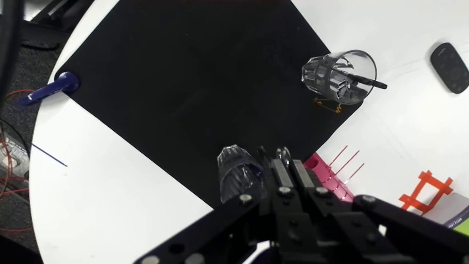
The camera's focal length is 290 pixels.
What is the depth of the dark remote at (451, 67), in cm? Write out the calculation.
True span: about 5.3 cm
Endpoints: (439, 76), (462, 61)
Apparent span = sqrt((462 - 439)^2 + (76 - 61)^2) = 27 px
Depth = focal length * true span / apparent span = 290 * 5.3 / 27 = 56.9 cm
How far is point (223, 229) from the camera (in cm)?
10.1
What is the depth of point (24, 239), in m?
1.364
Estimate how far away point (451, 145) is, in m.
0.656
